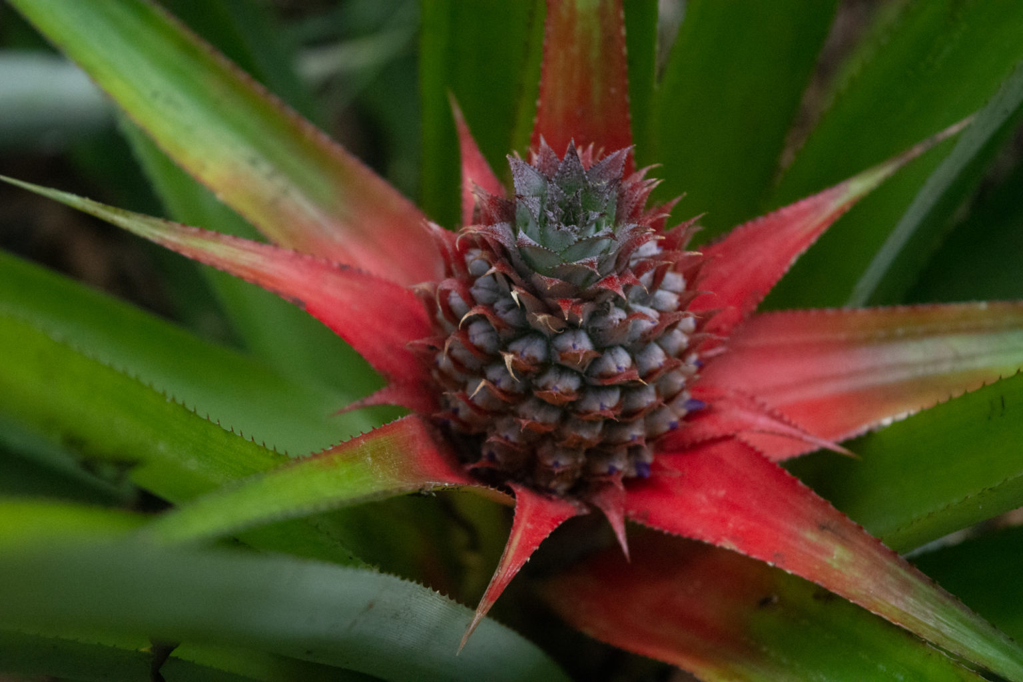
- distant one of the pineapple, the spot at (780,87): The spot at (780,87).
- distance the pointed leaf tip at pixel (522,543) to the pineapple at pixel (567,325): 5 cm.
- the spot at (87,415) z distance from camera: 22 cm.
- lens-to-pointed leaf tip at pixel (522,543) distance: 24 cm.
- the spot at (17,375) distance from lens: 21 cm.
